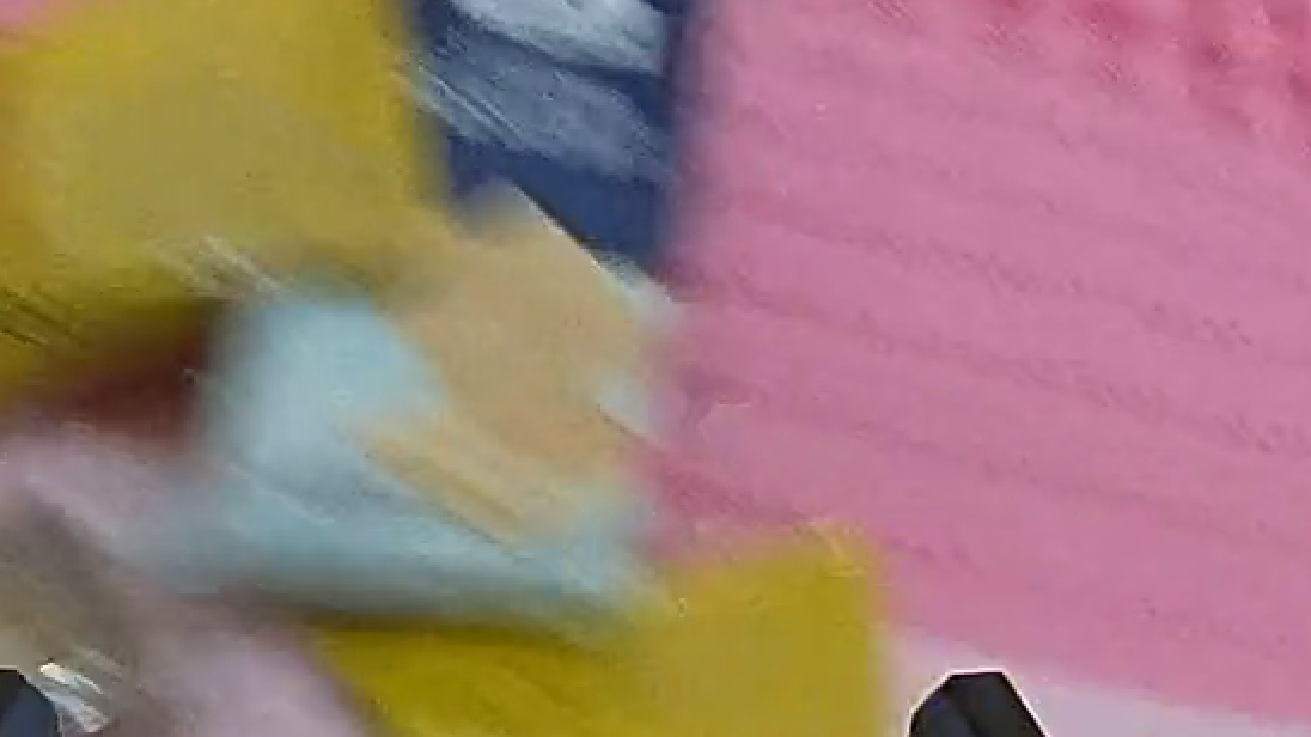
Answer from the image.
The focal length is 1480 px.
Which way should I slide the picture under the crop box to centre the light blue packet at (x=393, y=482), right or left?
right
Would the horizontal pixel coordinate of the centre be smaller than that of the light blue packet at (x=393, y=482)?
no
